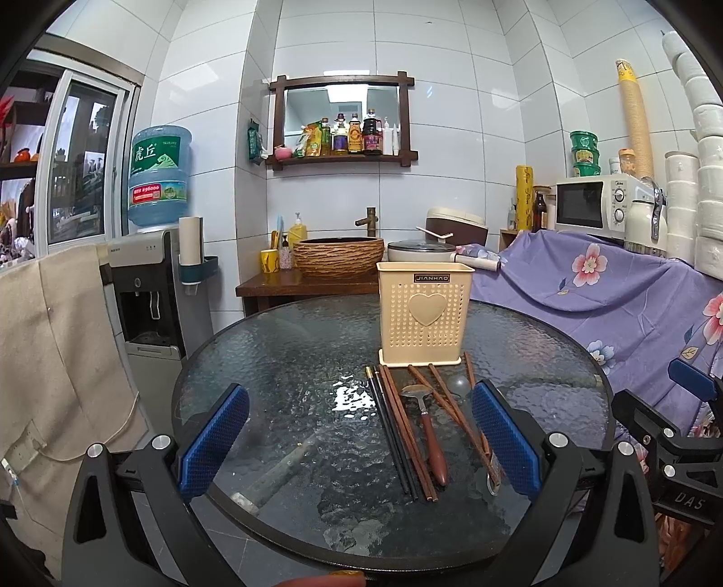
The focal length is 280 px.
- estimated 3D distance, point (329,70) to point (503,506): 179 cm.
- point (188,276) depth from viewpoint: 82 cm.
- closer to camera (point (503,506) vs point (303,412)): Point (503,506).
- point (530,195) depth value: 117 cm.
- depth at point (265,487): 21 cm.
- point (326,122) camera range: 118 cm.
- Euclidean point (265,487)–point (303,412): 12 cm.
